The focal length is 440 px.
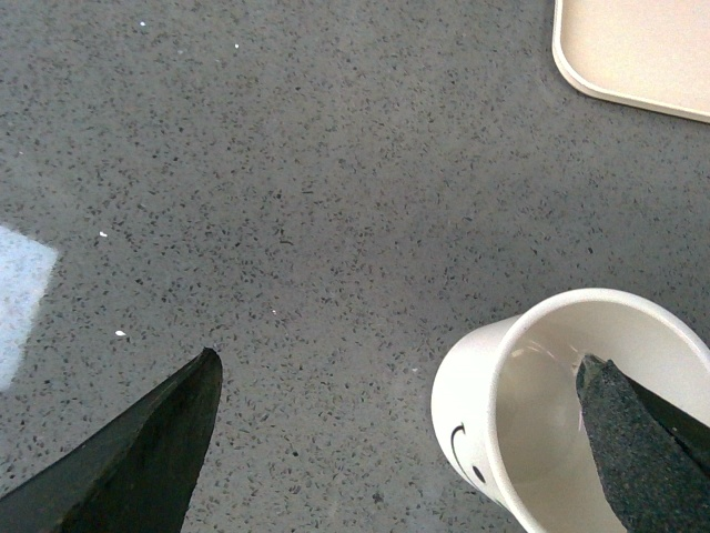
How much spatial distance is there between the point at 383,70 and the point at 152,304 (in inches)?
7.45

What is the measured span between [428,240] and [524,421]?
105 millimetres

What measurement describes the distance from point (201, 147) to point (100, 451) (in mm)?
206

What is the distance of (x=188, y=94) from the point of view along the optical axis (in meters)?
0.252

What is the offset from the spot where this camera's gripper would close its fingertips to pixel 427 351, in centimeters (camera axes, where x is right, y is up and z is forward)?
(2.9, -1.9, 12.6)

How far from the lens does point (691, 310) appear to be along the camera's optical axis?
250mm

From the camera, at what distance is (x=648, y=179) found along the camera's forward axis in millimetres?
269

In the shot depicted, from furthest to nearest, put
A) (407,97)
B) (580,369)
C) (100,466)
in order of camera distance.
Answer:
1. (407,97)
2. (580,369)
3. (100,466)

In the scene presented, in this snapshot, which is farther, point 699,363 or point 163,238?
point 163,238

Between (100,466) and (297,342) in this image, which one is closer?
(100,466)

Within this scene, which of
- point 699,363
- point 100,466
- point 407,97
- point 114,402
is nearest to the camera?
point 100,466

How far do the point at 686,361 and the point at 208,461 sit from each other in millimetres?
200

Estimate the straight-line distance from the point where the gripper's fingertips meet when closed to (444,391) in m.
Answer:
0.100

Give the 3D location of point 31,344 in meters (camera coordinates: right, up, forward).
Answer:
(-0.154, -0.034, 0.209)

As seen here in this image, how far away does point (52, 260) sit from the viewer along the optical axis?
221 mm

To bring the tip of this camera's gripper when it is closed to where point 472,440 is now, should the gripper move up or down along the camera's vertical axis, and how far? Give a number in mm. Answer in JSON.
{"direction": "down", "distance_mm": 36}

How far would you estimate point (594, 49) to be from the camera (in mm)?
292

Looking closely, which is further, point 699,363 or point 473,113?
point 473,113

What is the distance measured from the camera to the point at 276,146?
24.8 centimetres

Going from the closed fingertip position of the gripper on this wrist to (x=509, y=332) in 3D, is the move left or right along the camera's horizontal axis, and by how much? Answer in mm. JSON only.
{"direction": "right", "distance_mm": 43}

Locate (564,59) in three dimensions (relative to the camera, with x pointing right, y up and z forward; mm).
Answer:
(132, 135, 276)

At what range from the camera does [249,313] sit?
0.224 meters

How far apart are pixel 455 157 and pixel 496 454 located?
175 millimetres

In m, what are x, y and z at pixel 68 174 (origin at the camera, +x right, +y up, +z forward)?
(-0.152, 0.052, 0.233)

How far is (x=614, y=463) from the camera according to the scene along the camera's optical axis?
0.286ft

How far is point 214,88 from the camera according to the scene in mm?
255

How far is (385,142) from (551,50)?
13.4 centimetres
